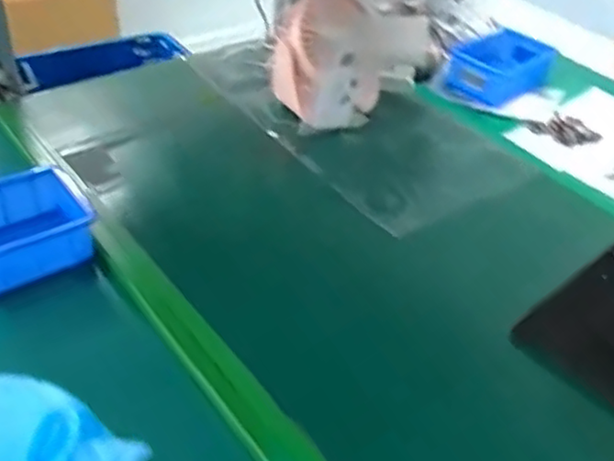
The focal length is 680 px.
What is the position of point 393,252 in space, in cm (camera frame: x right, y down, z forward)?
(9.6, 2.5, 75.4)

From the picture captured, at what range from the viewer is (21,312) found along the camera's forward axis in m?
0.578

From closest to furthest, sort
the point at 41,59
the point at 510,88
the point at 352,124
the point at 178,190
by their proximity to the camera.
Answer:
the point at 178,190
the point at 352,124
the point at 510,88
the point at 41,59

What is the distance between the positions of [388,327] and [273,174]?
21.9cm

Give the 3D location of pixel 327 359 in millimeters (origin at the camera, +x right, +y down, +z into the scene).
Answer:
(23, 147, 777)

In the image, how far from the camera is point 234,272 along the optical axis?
72.0 centimetres

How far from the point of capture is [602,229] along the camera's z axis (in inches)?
29.89

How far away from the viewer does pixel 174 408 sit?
0.526m

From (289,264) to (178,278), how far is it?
12.0 cm

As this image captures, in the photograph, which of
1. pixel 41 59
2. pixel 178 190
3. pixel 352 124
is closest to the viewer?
pixel 178 190

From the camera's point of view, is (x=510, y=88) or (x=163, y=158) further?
(x=510, y=88)

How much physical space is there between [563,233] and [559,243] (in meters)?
0.012

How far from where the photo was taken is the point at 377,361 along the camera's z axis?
2.587 feet

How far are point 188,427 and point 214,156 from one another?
345 mm

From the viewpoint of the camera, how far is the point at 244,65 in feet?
2.796

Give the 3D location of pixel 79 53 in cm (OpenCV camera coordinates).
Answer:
(-40.2, -31.2, 120.3)

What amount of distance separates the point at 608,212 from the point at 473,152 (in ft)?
0.532

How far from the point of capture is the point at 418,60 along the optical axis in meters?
0.896

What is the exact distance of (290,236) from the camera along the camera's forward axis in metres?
0.752

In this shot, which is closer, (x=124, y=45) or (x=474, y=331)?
(x=474, y=331)

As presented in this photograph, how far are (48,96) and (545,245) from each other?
0.593 m

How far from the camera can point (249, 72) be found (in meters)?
0.859

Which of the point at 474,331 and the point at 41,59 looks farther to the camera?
the point at 41,59
